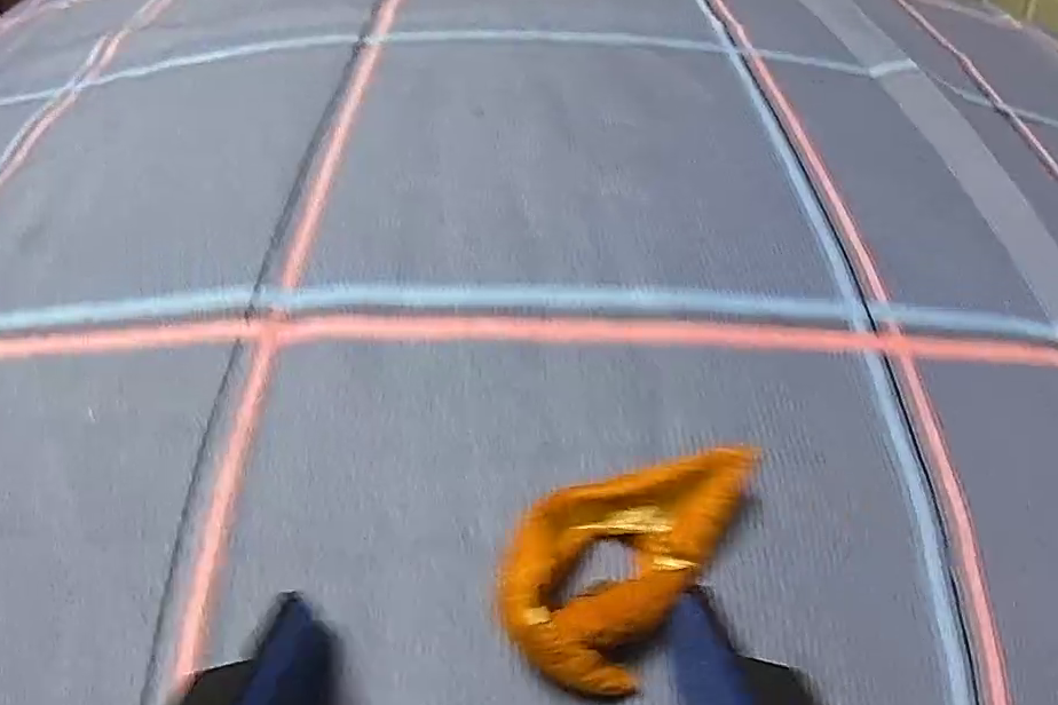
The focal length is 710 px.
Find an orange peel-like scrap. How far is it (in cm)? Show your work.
Location: (677, 507)
Opposite edges: (540, 501), (689, 585)
Size in pixels = sqrt((689 - 540)^2 + (585 - 501)^2) = 171 px
Physical size ≈ 3.1 cm
Depth = focal length * physical size / size in pixels = 710 * 3.1 / 171 = 12.9 cm
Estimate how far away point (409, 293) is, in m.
0.170
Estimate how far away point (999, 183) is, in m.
0.210
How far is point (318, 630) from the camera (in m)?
0.120
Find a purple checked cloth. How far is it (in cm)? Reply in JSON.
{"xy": [295, 260], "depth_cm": 17.9}
